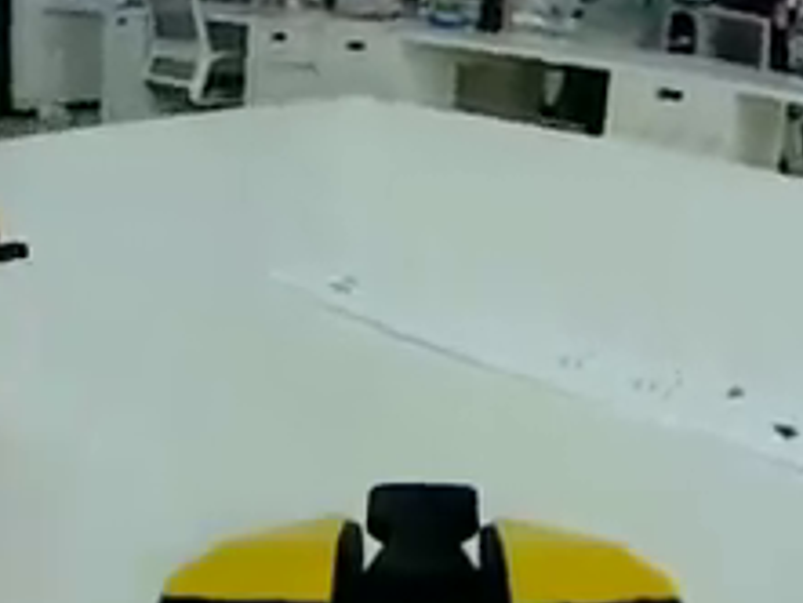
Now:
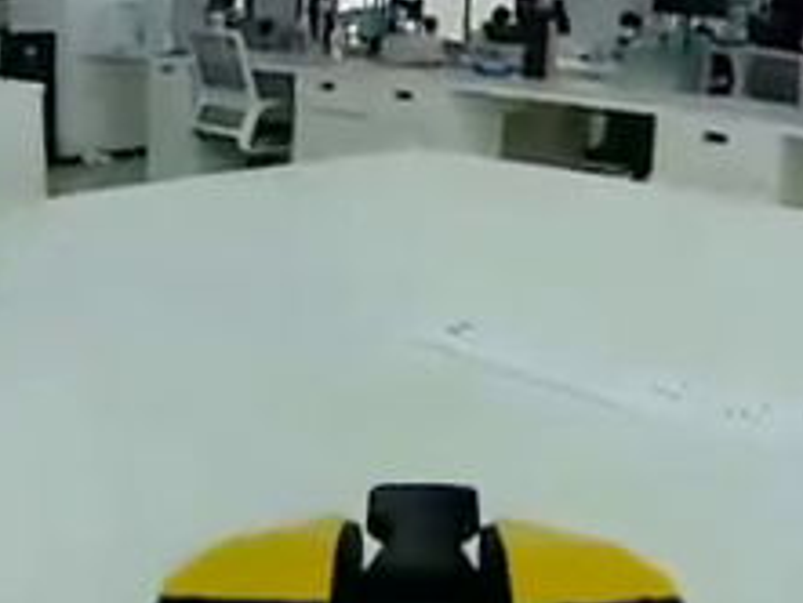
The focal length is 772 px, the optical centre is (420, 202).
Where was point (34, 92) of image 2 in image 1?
out of view
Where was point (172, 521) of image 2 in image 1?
out of view
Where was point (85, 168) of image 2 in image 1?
[39, 121]
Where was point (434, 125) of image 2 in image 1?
[386, 76]
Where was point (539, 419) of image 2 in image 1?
[413, 386]
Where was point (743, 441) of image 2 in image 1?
[647, 419]
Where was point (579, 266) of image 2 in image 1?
[495, 219]
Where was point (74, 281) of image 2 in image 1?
out of view
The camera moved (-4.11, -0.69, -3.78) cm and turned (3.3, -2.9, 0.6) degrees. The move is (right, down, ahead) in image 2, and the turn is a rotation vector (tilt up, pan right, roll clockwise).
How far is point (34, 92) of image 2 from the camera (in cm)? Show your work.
Match in image 1: out of view, so can't triangulate
Depth ≈ 204.7 cm
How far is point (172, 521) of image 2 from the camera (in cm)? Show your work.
Match in image 1: out of view, so can't triangulate
Depth ≈ 24.8 cm
